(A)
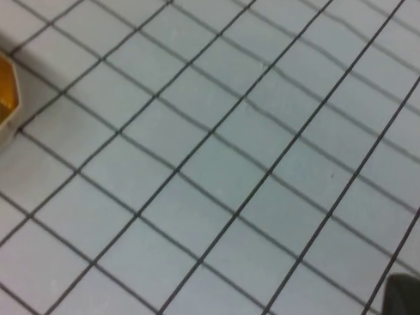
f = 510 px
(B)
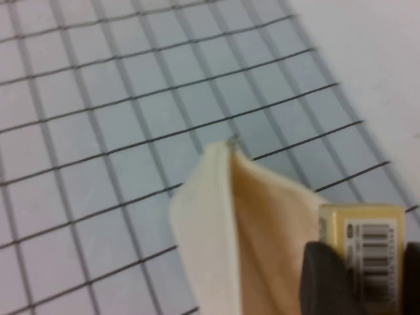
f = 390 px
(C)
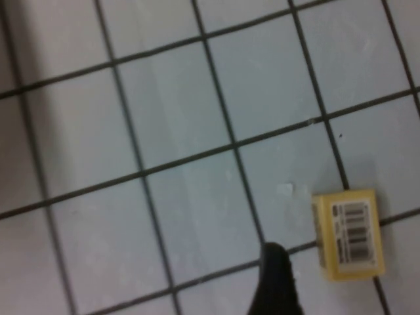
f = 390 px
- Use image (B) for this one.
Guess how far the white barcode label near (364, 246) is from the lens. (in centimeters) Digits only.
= 11.0
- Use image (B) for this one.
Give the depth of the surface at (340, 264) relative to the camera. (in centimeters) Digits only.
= 10.0
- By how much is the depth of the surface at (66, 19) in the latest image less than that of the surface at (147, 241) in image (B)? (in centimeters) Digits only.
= 13.9
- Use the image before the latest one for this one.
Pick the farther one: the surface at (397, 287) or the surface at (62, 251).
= surface at (62, 251)
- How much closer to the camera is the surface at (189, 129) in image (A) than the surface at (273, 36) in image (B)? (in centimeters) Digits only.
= 9.9
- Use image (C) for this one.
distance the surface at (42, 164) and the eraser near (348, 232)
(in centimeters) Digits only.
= 13.1
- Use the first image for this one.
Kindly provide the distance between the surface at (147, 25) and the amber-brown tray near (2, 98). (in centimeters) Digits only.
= 11.8
